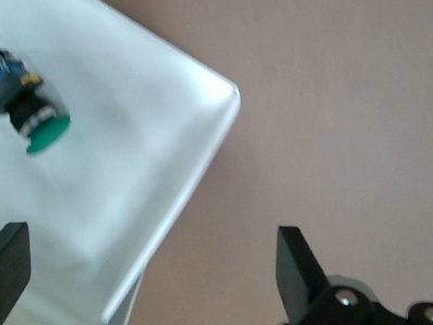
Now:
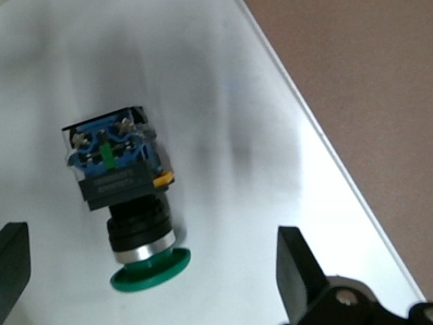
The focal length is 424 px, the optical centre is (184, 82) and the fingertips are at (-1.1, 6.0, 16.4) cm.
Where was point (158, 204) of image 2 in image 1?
[32, 93]
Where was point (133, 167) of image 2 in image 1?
[5, 78]
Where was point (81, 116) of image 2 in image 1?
out of view
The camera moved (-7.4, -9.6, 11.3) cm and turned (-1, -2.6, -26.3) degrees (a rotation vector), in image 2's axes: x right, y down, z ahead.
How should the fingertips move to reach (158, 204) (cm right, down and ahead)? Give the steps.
In image 1: (32, 93)
Lens distortion: small
Corrected for the turn = (32, 93) rotated by (1, 2.6, 26.3) degrees = (65, 23)
Disparity in y = 23 − 204 = -181 px
Pixels from centre = 23 − 82 = -59 px
Depth = (focal length × move down − pixels from centre × move ahead) ÷ disparity = (424 × (-9.6) − (-59) × 11.3) ÷ (-181) = (-4070.4 − (-666.7)) ÷ (-181) = -3403.7 ÷ (-181) = 18.8 cm
Right of the camera = (x − centre x) × depth ÷ focal length = (158 − 184) × 18.8 ÷ 424 = -1.2 cm
Down from the camera = (y − centre y) × depth ÷ focal length = (204 − 82) × 18.8 ÷ 424 = 5.4 cm
From the fingertips = (right, down, depth) − fingertips = (-1.2, 5.4, 18.8) − (-1.1, 6.0, 16.4) = (-0.1, -0.6, 2.4) cm
Between the fingers? no
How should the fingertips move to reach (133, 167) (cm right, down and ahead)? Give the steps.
In image 1: (5, 78)
Lens distortion: small
Corrected for the turn = (5, 78) rotated by (1, 2.6, 26.3) degrees = (48, -2)
Disparity in y = -2 − 167 = -169 px
Pixels from centre = -2 − 82 = -84 px
Depth = (focal length × move down − pixels from centre × move ahead) ÷ disparity = (424 × (-9.6) − (-84) × 11.3) ÷ (-169) = (-4070.4 − (-949.2)) ÷ (-169) = -3121.2 ÷ (-169) = 18.5 cm
Right of the camera = (x − centre x) × depth ÷ focal length = (133 − 184) × 18.5 ÷ 424 = -2.2 cm
Down from the camera = (y − centre y) × depth ÷ focal length = (167 − 82) × 18.5 ÷ 424 = 3.7 cm
From the fingertips = (right, down, depth) − fingertips = (-2.2, 3.7, 18.5) − (-1.1, 6.0, 16.4) = (-1.1, -2.3, 2.1) cm
Between the fingers? no
